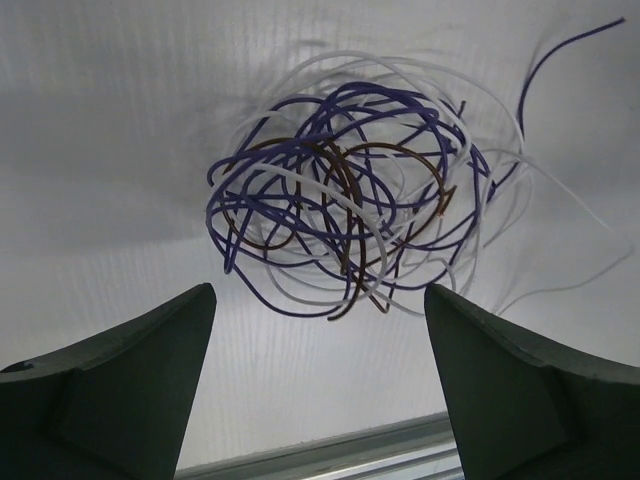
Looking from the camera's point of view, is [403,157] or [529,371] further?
[403,157]

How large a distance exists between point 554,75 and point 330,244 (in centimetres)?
13.5

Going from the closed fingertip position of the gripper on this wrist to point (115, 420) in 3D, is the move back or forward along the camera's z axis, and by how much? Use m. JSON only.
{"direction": "back", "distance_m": 0.069}

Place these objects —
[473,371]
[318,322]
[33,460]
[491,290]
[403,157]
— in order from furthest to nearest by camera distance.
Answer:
[491,290] → [318,322] → [403,157] → [473,371] → [33,460]

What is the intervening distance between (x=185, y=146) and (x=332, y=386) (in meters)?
0.167

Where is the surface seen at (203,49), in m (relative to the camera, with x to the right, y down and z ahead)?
(-0.043, -0.071, 0.140)

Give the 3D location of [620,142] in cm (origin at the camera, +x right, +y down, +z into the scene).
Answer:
(16.9, -5.9, 22.0)

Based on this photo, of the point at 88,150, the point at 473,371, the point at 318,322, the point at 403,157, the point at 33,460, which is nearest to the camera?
the point at 33,460

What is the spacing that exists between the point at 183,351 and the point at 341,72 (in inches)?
4.73

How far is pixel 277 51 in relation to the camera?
0.147 m

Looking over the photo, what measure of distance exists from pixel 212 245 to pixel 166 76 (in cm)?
7.1

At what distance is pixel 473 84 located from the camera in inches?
6.97

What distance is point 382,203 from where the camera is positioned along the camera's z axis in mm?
183

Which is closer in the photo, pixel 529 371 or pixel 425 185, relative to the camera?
pixel 529 371

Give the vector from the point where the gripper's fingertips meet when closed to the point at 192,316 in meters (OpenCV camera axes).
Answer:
(-0.040, 0.005, -0.024)

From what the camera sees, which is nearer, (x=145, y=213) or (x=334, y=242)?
(x=145, y=213)

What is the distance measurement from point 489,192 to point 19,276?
22.3cm

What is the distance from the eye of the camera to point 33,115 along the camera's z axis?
0.134 meters

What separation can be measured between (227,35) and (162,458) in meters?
0.137

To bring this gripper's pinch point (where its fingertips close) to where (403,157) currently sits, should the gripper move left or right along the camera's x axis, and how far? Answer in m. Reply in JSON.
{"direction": "right", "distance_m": 0.039}

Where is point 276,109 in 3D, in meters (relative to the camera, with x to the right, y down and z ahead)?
(-0.018, -0.055, 0.156)

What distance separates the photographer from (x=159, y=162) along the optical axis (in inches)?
6.03

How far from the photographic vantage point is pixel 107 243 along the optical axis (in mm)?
162

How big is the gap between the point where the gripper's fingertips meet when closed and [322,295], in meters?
0.060

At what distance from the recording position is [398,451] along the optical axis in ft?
1.006

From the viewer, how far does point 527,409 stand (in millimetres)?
76

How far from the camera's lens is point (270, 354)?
21.7cm
